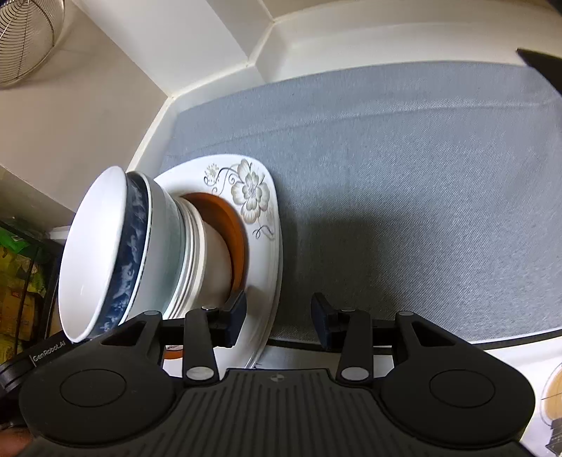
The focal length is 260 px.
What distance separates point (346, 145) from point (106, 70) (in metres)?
0.315

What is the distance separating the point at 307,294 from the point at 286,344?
3.8cm

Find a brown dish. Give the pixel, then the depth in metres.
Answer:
[230,225], 0.193 metres

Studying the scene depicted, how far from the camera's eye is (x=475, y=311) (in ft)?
0.414

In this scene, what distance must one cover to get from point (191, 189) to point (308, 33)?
0.330 m

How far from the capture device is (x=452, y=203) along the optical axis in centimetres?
15.8

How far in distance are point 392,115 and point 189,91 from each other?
27.5cm

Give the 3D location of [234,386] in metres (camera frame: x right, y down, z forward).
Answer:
(-0.011, 0.034, 0.053)

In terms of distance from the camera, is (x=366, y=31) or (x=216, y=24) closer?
(x=216, y=24)

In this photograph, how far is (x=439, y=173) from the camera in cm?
17.0

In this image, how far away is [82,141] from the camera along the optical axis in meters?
0.229

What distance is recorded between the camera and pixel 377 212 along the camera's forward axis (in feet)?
0.598

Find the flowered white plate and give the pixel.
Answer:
(260, 225)

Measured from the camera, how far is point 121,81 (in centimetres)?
25.9

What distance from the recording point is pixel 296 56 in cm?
32.9

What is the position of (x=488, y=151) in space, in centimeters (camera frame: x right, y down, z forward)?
(16.9, -6.9, 15.5)

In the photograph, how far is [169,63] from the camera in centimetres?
27.6

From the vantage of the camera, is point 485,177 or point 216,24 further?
point 216,24

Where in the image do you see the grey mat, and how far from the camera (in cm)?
[404,183], 18.1 cm

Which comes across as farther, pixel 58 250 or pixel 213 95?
pixel 58 250
